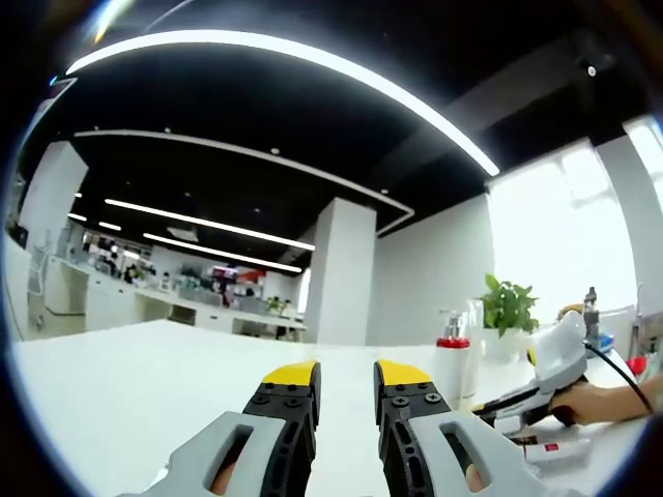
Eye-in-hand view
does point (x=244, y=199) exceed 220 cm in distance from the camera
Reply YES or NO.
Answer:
YES.
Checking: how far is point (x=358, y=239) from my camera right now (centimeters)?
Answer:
In this image, the depth of point (x=358, y=239) is roughly 313.3 cm.
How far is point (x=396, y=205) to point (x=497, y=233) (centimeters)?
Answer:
Straight-line distance, point (x=396, y=205) to point (x=497, y=233): 156.9 cm.
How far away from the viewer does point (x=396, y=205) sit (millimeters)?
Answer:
The estimated depth of point (x=396, y=205) from the camera is 3186 mm.
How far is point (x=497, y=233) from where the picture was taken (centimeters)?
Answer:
From the lens, point (x=497, y=233) is about 211.2 cm away.
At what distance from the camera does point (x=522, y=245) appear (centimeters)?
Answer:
In this image, the depth of point (x=522, y=245) is roughly 178.0 cm.
